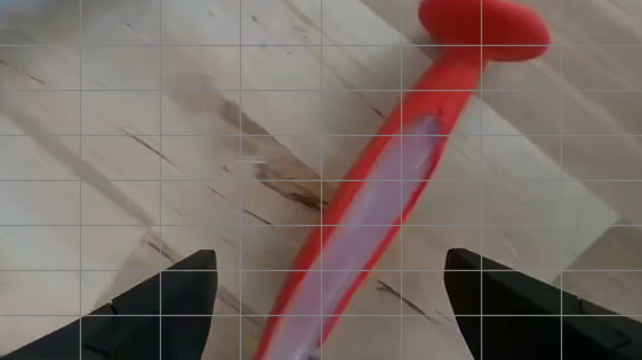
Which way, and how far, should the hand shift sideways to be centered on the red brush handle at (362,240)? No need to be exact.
Right: 3 mm.
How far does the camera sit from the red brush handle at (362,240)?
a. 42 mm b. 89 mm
b
